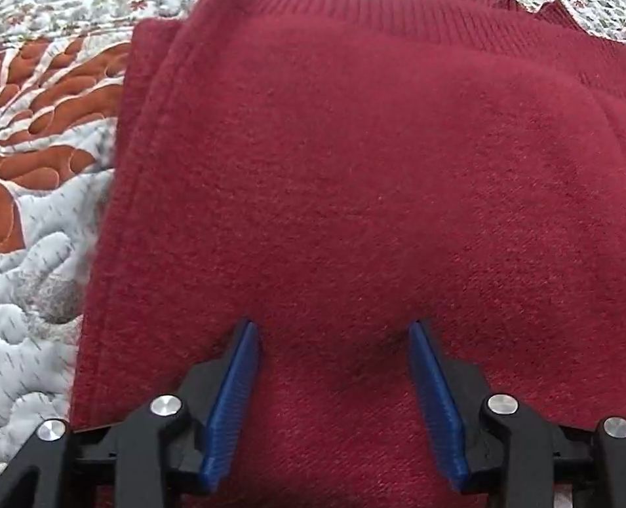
How far off is the dark red knitted woollen garment at (398, 199) from whoever took this picture in cm? Return JSON.
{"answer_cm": 14}
How far off is the spot at pixel (349, 209) from whoever took this picture in cm? Return JSON.
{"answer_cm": 14}
How far off is the spot at pixel (97, 485) from whoever took this picture in cm? Return JSON.
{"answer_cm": 7}
How far off is the spot at pixel (462, 191) from whoever took this picture in cm? Return JSON.
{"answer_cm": 14}
How far off is the spot at pixel (586, 315) from whoever took this picture in cm? Return JSON.
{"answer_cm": 13}
